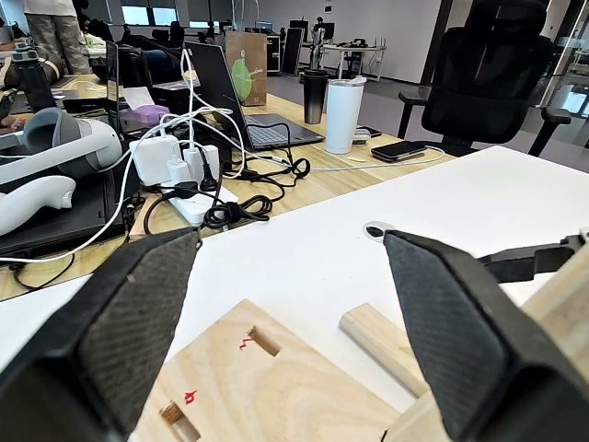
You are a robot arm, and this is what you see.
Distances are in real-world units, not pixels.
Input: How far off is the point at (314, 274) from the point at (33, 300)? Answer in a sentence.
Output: It's about 34.0 centimeters.
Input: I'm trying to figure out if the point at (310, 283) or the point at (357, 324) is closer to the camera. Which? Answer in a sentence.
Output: I'd say the point at (357, 324).
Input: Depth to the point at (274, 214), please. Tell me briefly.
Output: About 51.8 centimeters from the camera.
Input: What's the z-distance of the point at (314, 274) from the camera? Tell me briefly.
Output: Roughly 38.0 centimeters.
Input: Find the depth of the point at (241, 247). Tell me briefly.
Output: About 42.3 centimeters.
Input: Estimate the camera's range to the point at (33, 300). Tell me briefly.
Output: Estimated at 32.8 centimeters.
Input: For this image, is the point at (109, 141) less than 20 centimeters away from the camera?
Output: no
